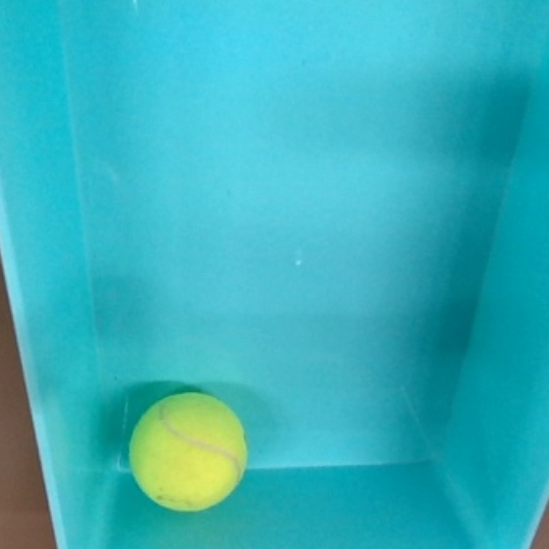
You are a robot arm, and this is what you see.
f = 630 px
the yellow-green tennis ball breadth = 6.2 cm.
camera depth of the blue bin = 31.9 cm.
